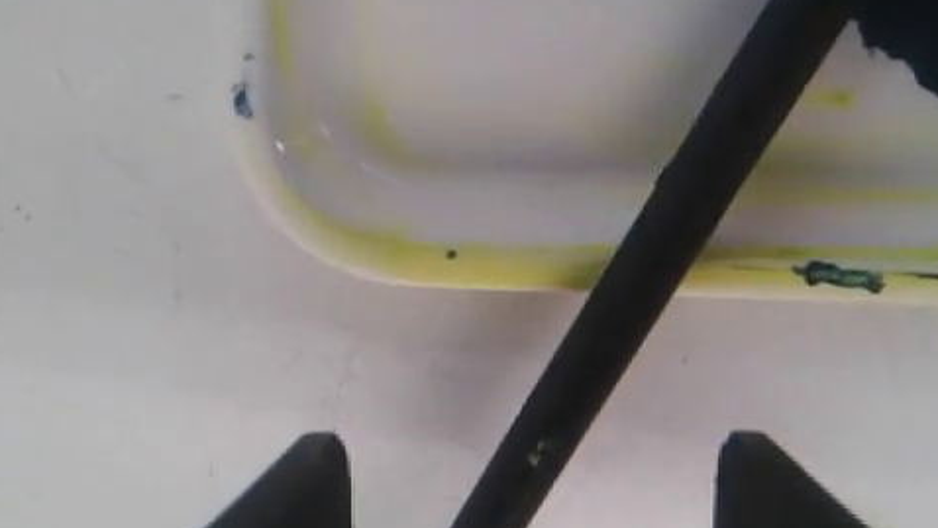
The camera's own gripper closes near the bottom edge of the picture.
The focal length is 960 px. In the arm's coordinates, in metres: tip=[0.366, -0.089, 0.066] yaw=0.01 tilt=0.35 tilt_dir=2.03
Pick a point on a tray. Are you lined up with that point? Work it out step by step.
Tray: at (515, 2)
Going straight down, the gripper lands at: (563, 437)
Error right in the picture ≈ -0.010 m
Error up in the picture ≈ 0.070 m
Picture right, in the arm's axes = (cos(yaw), sin(yaw)) = (cos(0.01), sin(0.01)) = (1.000, 0.010)
Picture up, in the arm's axes = (-sin(yaw), cos(yaw)) = (-0.010, 1.000)
Move = error right · picture right + error up · picture up = -0.010 · (1.000, 0.010) + 0.070 · (-0.010, 1.000) = (-0.011, 0.070) m
Goal = tip + move = (0.366, -0.089) + (-0.011, 0.070) = (0.355, -0.019) m
Distance to move = √((-0.011)² + 0.070²) = 0.071 m
Lined up (within 0.02 m)? 0.071 ≥ 0.02, so no
